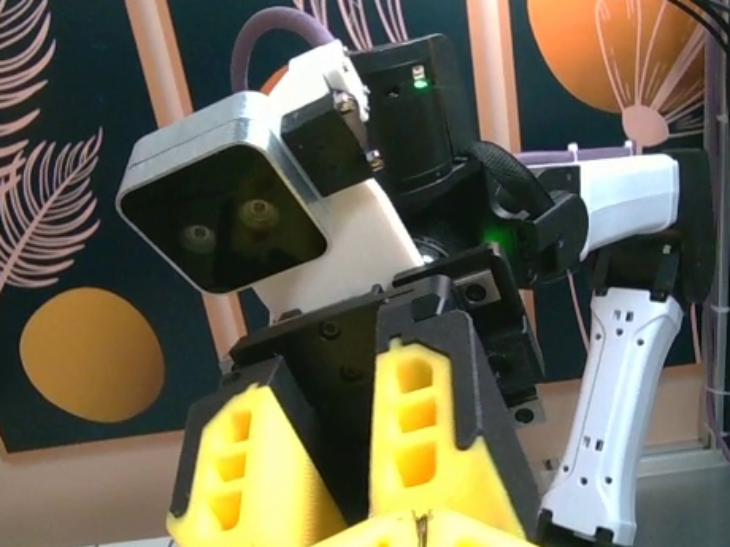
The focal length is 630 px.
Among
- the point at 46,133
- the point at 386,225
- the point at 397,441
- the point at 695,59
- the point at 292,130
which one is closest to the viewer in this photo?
the point at 397,441

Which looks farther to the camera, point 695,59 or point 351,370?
point 695,59

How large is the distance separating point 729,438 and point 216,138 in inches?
30.87

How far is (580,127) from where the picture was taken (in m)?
0.684

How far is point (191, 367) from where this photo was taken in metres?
0.795

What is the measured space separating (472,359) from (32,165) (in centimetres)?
72.9

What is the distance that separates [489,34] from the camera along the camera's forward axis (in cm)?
66.5

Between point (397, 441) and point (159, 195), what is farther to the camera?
point (159, 195)

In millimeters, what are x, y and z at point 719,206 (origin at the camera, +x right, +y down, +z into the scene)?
(391, -74, 670)

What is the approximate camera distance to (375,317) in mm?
178

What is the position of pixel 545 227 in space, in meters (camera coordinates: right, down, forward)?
(0.081, -0.021, 0.279)

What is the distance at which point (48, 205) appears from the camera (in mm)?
748

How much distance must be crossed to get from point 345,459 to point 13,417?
782 mm

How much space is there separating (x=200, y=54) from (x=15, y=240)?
1.023 ft

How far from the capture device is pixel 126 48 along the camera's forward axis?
69.5 cm

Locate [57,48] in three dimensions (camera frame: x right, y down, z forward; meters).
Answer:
(-0.324, -0.237, 0.700)

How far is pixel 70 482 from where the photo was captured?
843 millimetres

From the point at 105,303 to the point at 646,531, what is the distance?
67.4 centimetres

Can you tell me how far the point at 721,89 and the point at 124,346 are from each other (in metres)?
0.743

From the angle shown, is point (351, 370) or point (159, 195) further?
point (351, 370)

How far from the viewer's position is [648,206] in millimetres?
425

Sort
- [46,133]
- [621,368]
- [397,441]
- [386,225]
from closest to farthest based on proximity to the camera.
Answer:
[397,441], [386,225], [621,368], [46,133]

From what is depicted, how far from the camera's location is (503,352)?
7.21 inches
